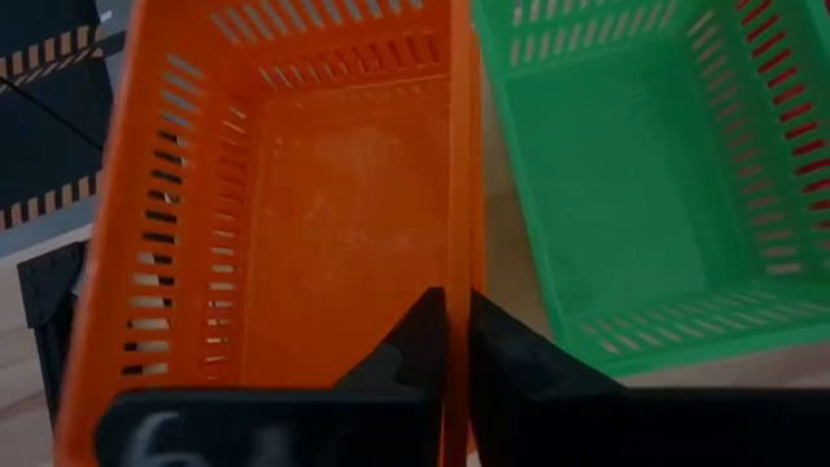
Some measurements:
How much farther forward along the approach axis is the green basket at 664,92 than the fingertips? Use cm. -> 25.8 cm.
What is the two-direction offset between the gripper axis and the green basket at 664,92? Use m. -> 0.187 m to the right; 0.051 m up.
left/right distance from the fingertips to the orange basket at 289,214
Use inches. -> 2.9 in to the left.
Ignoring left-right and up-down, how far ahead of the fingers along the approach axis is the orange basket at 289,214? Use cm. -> 10.0 cm.
